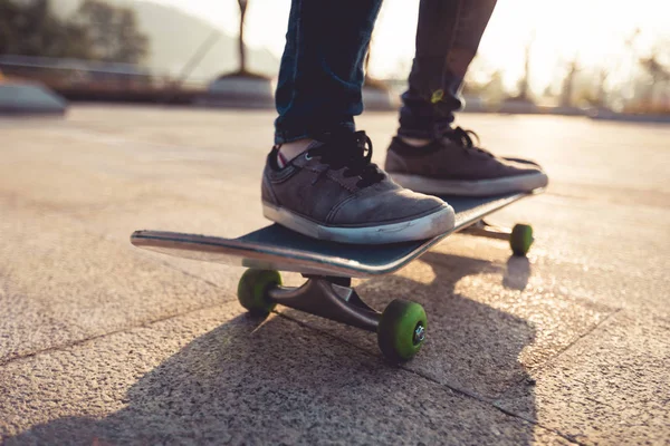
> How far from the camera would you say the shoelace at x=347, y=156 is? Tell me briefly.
The shoelace at x=347, y=156 appears at a camera distance of 1014 mm.
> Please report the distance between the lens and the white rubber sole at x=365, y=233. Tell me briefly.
Measured from the camera, the white rubber sole at x=365, y=233 is 961 mm away.
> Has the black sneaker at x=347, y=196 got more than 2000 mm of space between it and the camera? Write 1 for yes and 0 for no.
0
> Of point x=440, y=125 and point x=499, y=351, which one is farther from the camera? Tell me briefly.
Of point x=499, y=351 and point x=440, y=125, the camera is farther from point x=440, y=125.
